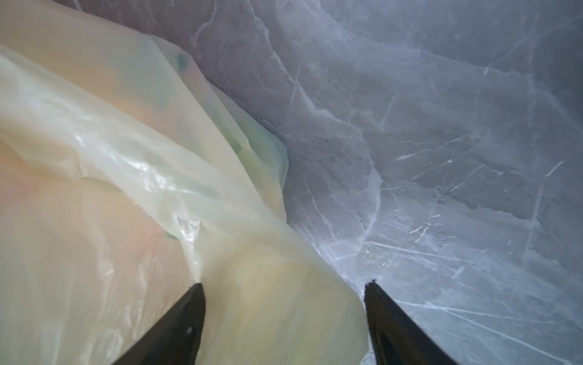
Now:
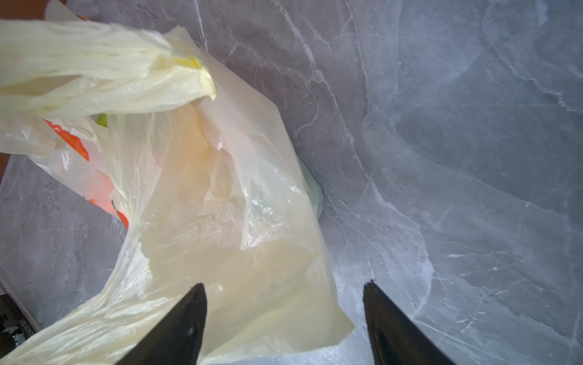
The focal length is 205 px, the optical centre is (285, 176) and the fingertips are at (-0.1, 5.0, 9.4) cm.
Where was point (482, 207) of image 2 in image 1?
[432, 87]
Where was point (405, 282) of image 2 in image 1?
[351, 202]
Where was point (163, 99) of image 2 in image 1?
out of view
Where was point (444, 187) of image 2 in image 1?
[387, 72]
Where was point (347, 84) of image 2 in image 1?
out of view
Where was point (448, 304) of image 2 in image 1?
[400, 215]
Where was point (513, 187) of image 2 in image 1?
[469, 51]
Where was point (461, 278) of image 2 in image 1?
[412, 182]
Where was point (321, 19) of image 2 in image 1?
out of view
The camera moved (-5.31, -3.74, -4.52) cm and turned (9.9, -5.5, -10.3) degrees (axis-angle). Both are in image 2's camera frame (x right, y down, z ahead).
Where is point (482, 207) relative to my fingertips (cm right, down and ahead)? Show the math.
Same point in image 1: (432, 87)
Lens distortion: small, but non-square pixels can throw off triangulation
Depth ~ 17.7 cm
Right of the camera ~ 17.1 cm
Down from the camera ~ 2.5 cm
From the fingertips = (right, down, depth) - fingertips = (17.1, 2.5, 17.7) - (-0.1, 5.0, 9.4) = (17.2, -2.5, 8.3) cm
Would the fingertips close on that exact spot? no
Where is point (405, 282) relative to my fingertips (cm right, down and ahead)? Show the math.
Same point in image 1: (351, 202)
Lens distortion: small
With the camera's turn undone = (351, 202) rotated by (-9.9, 5.5, 10.3) degrees = (367, 255)
Parallax in x = 367 - 405 = -38 px
Pixels from centre = 367 - 285 = 82 px
Depth = (focal length * move right - pixels from centre * move ahead) / parallax = (205 * (-5.31) - 82 * (-4.52)) / (-38) = (-1088.55 - (-370.64)) / (-38) = -717.91 / (-38) = 18.9 cm
Right of the camera ~ 11.2 cm
Down from the camera ~ 9.2 cm
From the fingertips = (right, down, depth) - fingertips = (11.2, 9.2, 18.9) - (-0.1, 5.0, 9.4) = (11.3, 4.2, 9.5) cm
Would the fingertips close on that exact spot? no
